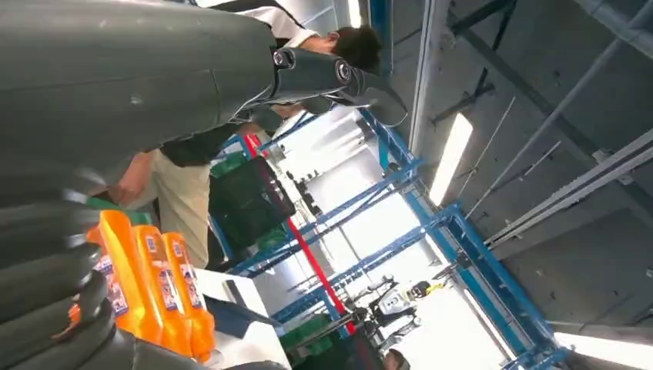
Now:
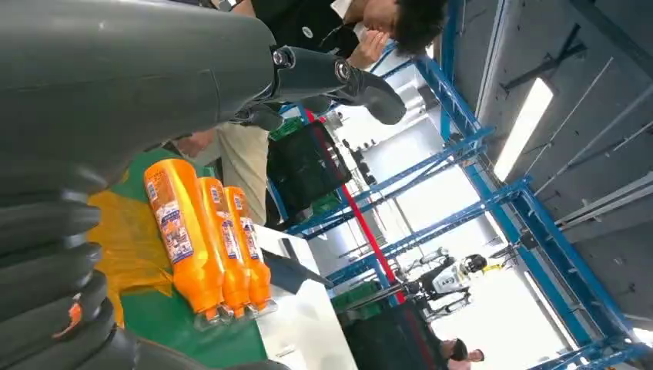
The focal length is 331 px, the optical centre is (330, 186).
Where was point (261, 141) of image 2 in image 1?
[201, 180]
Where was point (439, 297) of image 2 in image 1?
[388, 323]
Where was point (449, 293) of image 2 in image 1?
[397, 318]
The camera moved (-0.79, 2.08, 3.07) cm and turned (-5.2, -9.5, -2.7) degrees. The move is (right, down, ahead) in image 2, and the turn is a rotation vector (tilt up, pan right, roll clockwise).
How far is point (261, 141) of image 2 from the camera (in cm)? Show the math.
In image 1: (201, 180)
Lens distortion: small
Corrected for the turn = (201, 180) rotated by (5.2, 9.5, 2.7) degrees = (261, 146)
Disparity in y = 146 - 141 = 5 px, too small to triangulate
Estimated depth ~ 125.8 cm
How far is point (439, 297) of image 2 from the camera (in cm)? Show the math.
In image 1: (388, 323)
Lens distortion: small
Corrected for the turn = (388, 323) rotated by (5.2, 9.5, 2.7) degrees = (438, 298)
Disparity in x = 438 - 439 = -1 px, too small to triangulate
Estimated depth ~ 308.3 cm
